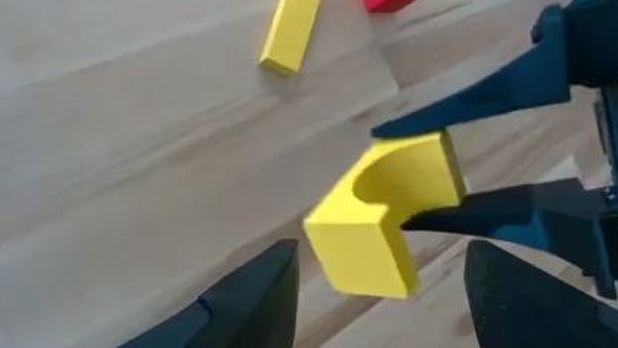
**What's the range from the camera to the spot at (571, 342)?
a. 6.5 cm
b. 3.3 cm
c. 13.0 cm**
a

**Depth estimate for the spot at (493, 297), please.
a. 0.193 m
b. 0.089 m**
b

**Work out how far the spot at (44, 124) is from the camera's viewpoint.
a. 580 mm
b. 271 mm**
b

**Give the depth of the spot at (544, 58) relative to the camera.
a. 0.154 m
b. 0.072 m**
a

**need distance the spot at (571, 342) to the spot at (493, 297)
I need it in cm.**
2.4 cm

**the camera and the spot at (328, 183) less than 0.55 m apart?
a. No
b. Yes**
b

